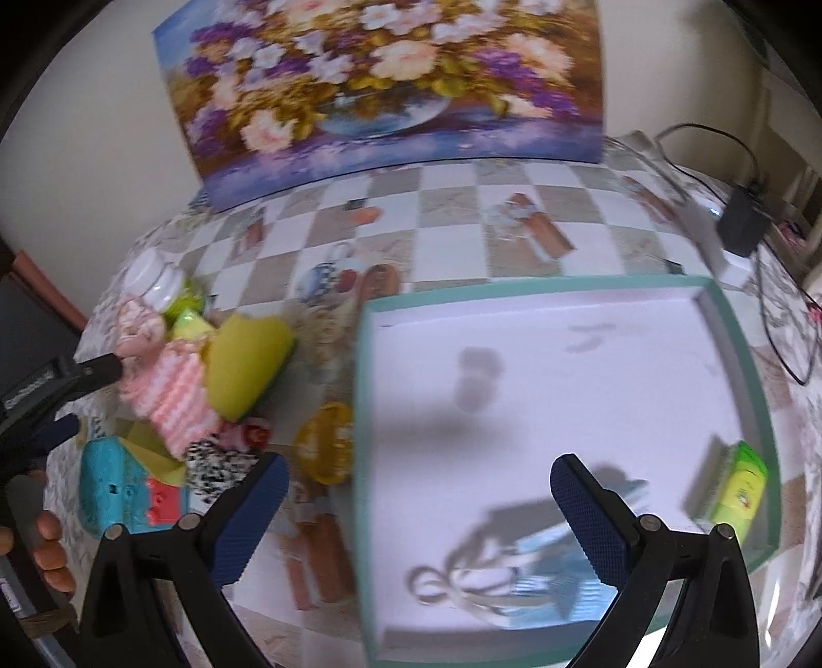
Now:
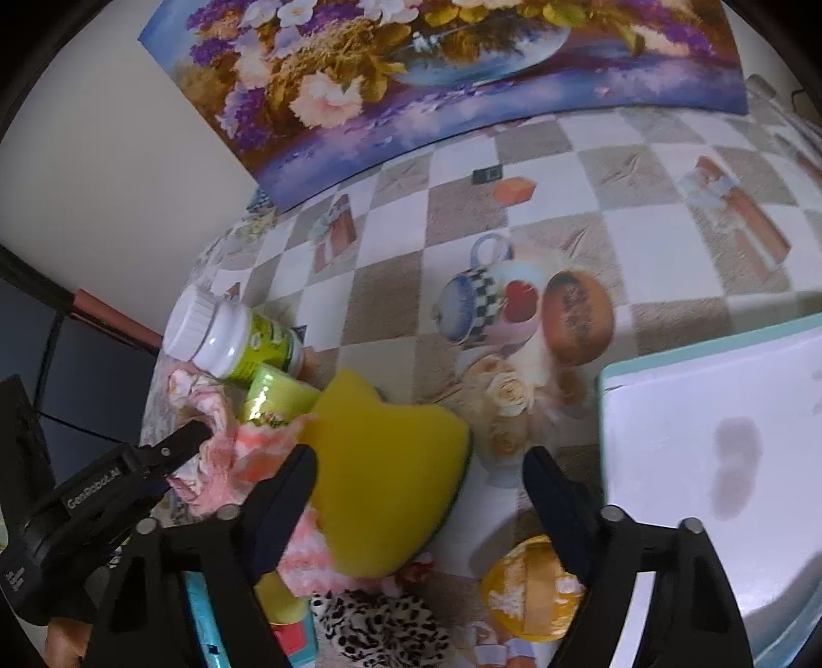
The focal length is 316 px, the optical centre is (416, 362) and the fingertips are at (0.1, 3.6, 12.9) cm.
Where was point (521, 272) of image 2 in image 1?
[353, 264]
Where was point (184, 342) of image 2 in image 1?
[141, 283]
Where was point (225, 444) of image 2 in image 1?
[155, 351]
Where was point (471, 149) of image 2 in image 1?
[355, 184]
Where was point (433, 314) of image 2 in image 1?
[296, 288]
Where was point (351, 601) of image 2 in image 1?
[213, 450]
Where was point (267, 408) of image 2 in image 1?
[185, 335]
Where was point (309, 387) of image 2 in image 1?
[212, 327]
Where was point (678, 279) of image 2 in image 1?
[453, 268]
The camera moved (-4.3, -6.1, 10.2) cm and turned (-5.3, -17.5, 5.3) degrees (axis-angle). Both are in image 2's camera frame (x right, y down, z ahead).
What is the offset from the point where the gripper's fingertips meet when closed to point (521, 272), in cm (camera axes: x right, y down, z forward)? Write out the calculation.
Same point in image 1: (353, 264)
Lens distortion: too large to triangulate
Depth by eye ≈ 16.8 cm
Right of the camera ≈ 6.0 cm
Down from the camera ≈ -5.1 cm
Offset = (right, down, depth) - fingertips = (6.0, -5.1, 16.8) - (0.1, 3.6, 12.9) = (5.9, -8.7, 3.9) cm
If I closed now, would that point be between the fingertips? no
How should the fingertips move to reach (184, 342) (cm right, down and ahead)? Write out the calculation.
Same point in image 1: (141, 283)
Lens distortion: too large to triangulate
Depth by eye ≈ 15.5 cm
Right of the camera ≈ -14.2 cm
Down from the camera ≈ -1.2 cm
Offset = (right, down, depth) - fingertips = (-14.2, -1.2, 15.5) - (0.1, 3.6, 12.9) = (-14.3, -4.8, 2.6) cm
If I closed now, would that point be between the fingertips? no
